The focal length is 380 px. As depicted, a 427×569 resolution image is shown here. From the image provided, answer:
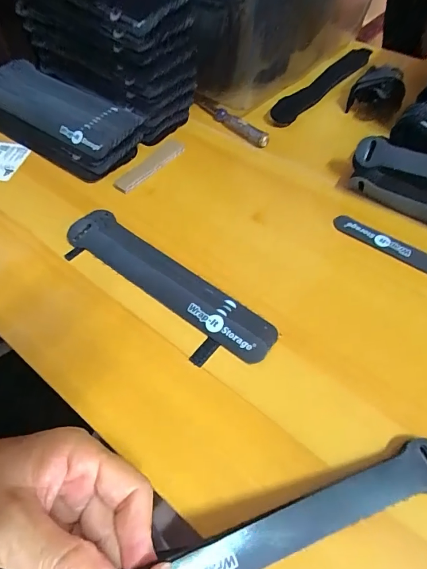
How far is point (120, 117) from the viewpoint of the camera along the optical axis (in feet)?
1.284

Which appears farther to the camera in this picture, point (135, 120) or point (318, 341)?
point (135, 120)

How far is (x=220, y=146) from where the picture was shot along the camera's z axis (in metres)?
0.408

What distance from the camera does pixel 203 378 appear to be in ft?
0.842

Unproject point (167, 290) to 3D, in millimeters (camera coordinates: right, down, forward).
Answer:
(-36, 5, 294)

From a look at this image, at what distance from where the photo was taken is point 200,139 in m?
0.415

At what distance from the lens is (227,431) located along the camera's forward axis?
0.779ft

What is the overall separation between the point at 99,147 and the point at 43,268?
0.439ft

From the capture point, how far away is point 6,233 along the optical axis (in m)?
0.338

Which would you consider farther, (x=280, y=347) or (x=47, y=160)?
(x=47, y=160)

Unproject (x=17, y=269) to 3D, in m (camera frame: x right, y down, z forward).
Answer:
(-0.164, -0.013, 0.314)

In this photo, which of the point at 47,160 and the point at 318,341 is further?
the point at 47,160

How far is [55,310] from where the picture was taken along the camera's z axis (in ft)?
0.956

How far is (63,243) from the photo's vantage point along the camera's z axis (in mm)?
329

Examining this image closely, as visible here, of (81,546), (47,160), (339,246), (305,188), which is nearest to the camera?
(81,546)

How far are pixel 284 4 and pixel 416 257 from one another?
31.4 cm

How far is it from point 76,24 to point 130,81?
0.076 metres

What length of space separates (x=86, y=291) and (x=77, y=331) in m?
0.036

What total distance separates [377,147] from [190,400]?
0.901 feet

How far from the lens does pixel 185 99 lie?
40.9 centimetres

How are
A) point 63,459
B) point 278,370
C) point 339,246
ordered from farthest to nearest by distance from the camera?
point 339,246 → point 278,370 → point 63,459

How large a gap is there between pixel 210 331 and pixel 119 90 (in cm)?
30.8

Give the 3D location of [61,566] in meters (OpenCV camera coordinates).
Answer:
(-0.061, 0.113, 0.151)
